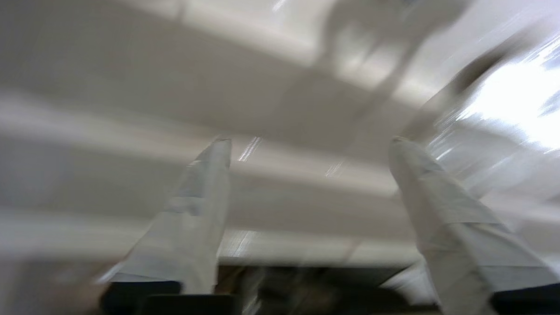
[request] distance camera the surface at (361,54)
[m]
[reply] 0.321 m
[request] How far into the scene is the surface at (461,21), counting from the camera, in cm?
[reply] 30.7 cm
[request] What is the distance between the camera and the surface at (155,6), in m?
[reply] 0.258 m
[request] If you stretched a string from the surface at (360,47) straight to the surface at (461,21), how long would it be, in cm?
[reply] 10.6 cm
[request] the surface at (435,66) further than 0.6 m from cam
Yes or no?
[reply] No
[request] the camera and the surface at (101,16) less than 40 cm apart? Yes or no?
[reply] Yes
